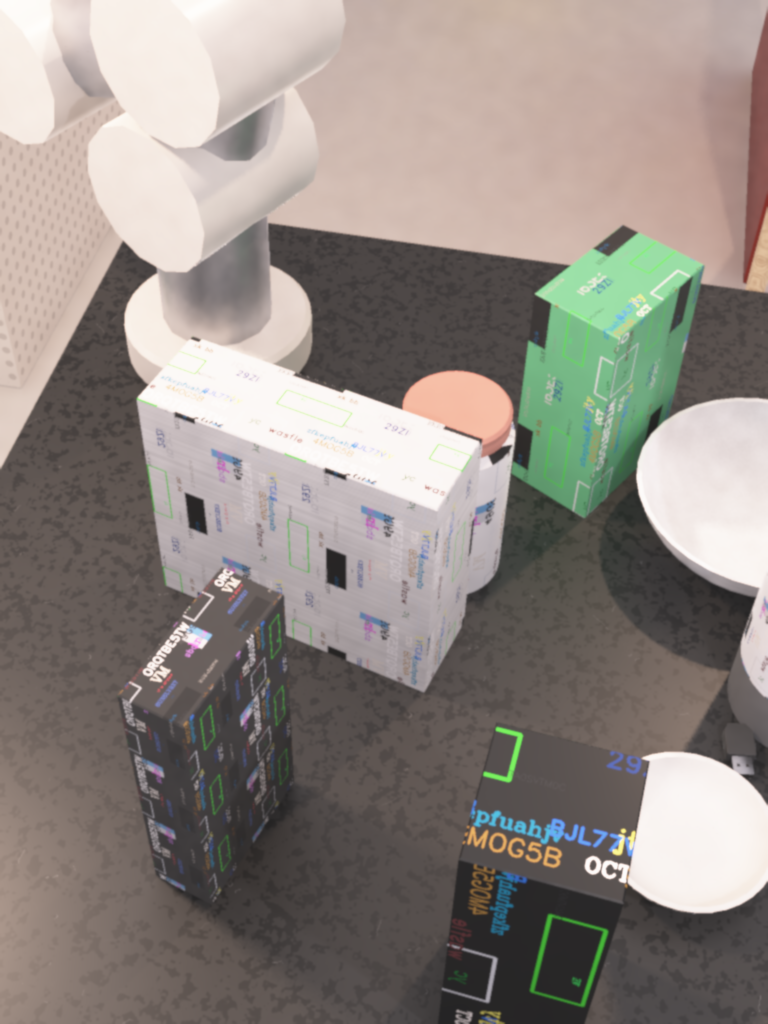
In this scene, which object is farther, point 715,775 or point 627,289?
point 627,289

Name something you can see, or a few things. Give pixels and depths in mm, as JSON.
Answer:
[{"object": "USB stick", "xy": [739, 748], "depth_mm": 820}]

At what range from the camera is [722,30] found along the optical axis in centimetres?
293.9

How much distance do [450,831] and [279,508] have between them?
0.682 feet

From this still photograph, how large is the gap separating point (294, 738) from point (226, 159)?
14.50 inches

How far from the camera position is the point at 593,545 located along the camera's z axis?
3.065ft

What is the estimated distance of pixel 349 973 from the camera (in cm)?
73.2

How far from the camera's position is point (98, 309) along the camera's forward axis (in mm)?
1086

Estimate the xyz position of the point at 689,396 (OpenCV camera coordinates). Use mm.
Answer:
(228, -86, 1034)

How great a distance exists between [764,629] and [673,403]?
0.285 meters

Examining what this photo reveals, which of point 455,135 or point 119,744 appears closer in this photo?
point 119,744

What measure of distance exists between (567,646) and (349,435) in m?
0.219

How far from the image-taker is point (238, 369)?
31.31 inches

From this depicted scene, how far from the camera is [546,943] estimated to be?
0.608m

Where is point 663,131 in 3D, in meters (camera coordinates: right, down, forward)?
(0.540, -0.735, 2.679)

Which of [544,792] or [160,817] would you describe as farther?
[160,817]

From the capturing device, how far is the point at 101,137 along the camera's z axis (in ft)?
2.941

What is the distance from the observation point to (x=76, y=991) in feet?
2.370
